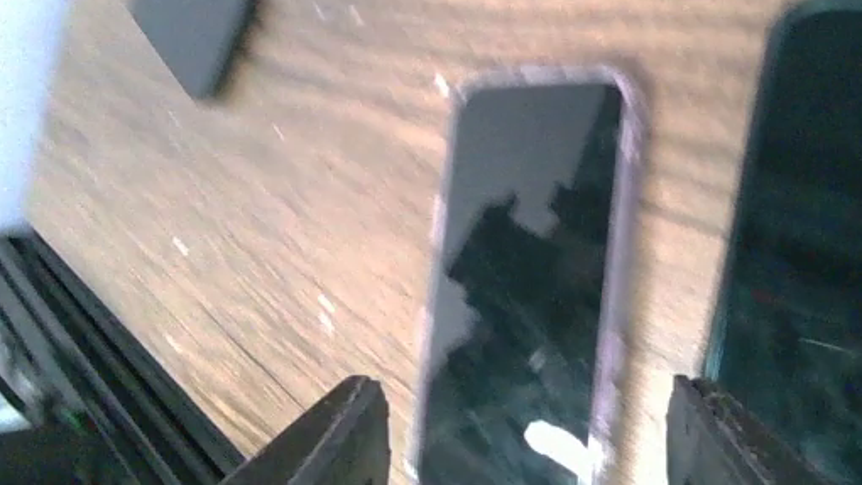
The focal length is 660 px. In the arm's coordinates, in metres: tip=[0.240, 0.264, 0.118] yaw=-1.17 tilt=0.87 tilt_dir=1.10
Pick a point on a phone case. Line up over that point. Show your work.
Phone case: pixel (529, 75)
Where the gripper would land: (744, 371)
Error right in the picture ≈ -0.066 m
Error up in the picture ≈ 0.092 m
Picture right, in the arm's axes = (cos(yaw), sin(yaw)) = (cos(-1.17), sin(-1.17)) = (0.390, -0.921)
Picture up, in the arm's axes = (-sin(yaw), cos(yaw)) = (0.921, 0.390)
Move = error right * picture right + error up * picture up = -0.066 * (0.390, -0.921) + 0.092 * (0.921, 0.390) = (0.059, 0.097) m
New position = tip + move = (0.240, 0.264) + (0.059, 0.097) = (0.299, 0.361) m
Length of the move = sqrt(0.059^2 + 0.097^2) = 0.114 m
Already lined up (within 0.02 m)? 0.114 >= 0.02, so no
